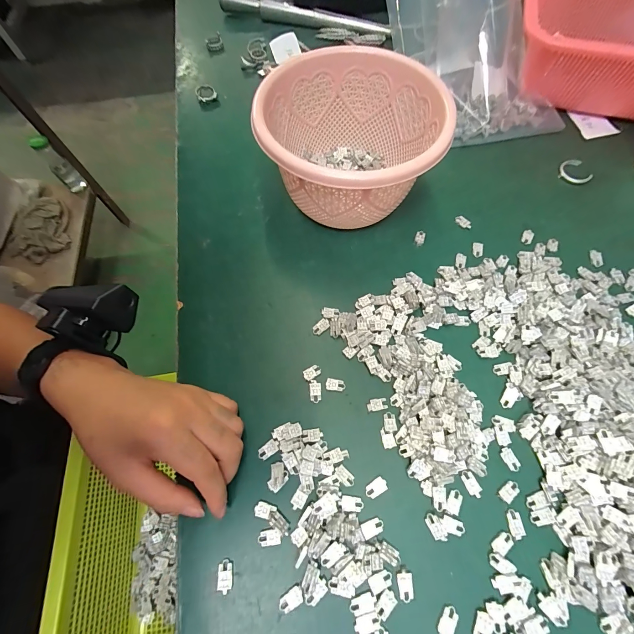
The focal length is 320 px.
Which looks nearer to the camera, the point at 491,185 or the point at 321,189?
the point at 321,189

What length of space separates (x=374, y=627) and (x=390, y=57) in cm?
39.7

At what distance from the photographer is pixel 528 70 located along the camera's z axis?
337 mm

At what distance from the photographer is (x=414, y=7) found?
0.42 meters

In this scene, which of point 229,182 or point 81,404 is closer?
point 81,404

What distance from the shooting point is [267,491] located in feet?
0.68

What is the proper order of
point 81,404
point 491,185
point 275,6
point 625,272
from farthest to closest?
point 275,6 > point 491,185 > point 625,272 > point 81,404

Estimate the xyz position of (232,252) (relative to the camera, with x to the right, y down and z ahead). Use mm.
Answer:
(-76, -59, 286)

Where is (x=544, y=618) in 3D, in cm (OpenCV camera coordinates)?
(13.0, 17.2, 18.0)

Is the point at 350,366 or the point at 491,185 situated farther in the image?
the point at 491,185

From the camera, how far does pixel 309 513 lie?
7.81 inches

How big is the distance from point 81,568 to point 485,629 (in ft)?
1.00

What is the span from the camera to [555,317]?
9.70 inches

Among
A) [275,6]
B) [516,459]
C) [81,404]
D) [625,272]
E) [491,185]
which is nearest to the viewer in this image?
[81,404]

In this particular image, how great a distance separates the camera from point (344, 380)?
0.785ft

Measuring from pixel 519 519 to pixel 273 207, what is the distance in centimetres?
30.9

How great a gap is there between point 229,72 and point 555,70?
371 mm

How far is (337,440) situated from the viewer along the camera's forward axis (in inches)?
8.74

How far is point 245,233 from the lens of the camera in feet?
0.96

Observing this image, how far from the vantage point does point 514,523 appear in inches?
7.89

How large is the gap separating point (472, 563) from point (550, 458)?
0.09 metres

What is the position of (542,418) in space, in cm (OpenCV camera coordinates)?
(16.0, 7.2, 22.4)

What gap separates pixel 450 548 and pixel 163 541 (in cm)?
24.2
